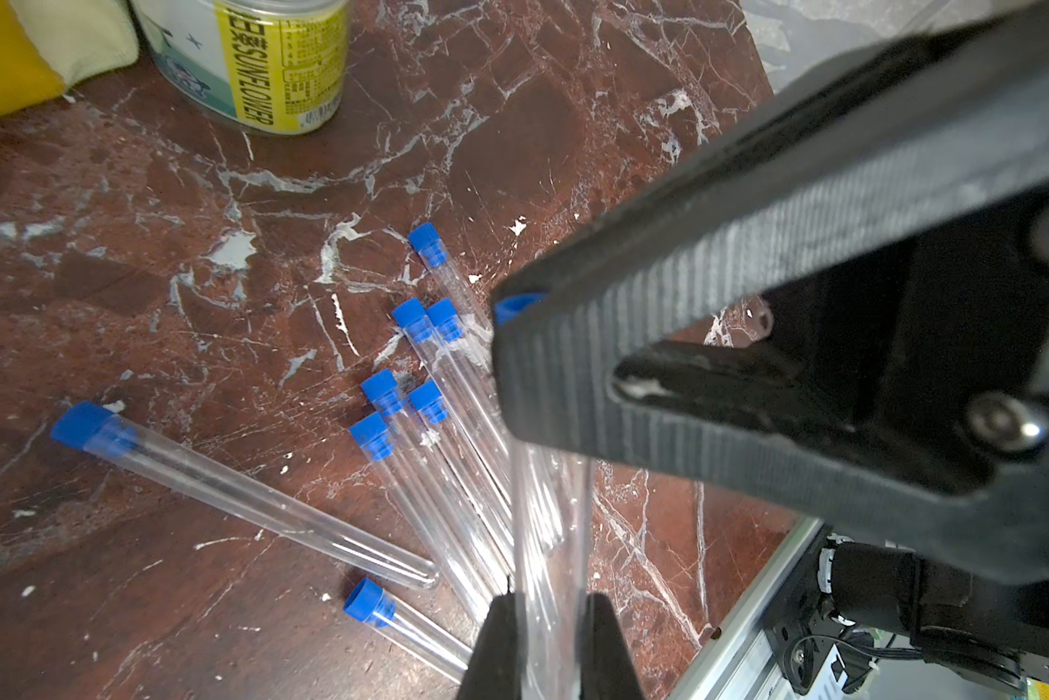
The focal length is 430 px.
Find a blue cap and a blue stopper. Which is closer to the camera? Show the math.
Blue cap: at (372, 606), depth ~ 19.6 cm
Blue stopper: at (426, 396), depth ~ 22.4 cm
Depths: 19.6 < 22.4
Closer to the camera: blue cap
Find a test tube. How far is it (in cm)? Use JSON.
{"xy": [89, 428], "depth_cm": 15.8}
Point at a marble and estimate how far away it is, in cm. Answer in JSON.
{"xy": [182, 264], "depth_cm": 19.0}
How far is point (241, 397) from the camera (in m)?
0.193
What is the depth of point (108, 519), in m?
0.165
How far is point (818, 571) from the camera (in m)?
0.377
